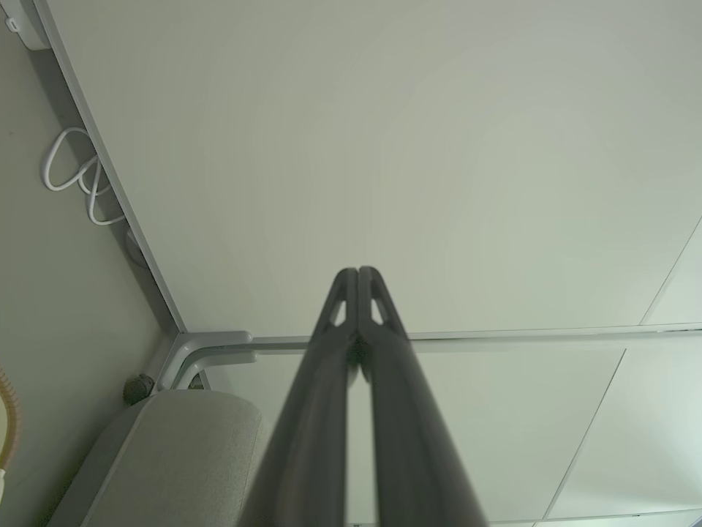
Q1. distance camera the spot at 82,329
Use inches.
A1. approximately 27.4 in

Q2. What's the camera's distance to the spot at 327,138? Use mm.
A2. approximately 636 mm

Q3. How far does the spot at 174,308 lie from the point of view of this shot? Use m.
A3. approximately 0.894 m

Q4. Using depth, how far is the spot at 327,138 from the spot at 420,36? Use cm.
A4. approximately 22.2 cm

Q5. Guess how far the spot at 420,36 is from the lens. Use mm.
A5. approximately 537 mm

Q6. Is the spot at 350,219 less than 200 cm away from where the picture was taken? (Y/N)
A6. Y

